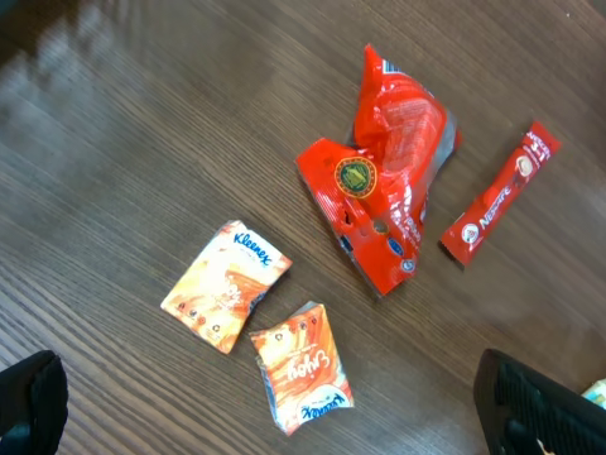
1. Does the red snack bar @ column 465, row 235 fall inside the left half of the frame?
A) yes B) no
B)
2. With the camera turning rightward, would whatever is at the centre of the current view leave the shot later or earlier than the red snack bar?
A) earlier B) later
A)
